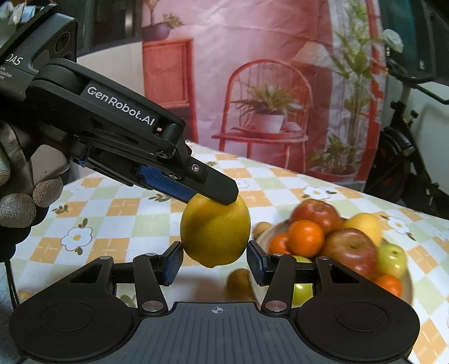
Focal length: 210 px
Packing a shelf left to right in the order shown in the photo, does the red apple located at x=346, y=245 go in before or after the large lemon located at x=215, y=230?
[1] before [2] after

[2] after

If the large lemon located at x=215, y=230 were pulled directly toward the red apple located at x=346, y=245, would it move to the right or left in the image?
[1] right [2] left

[1] right

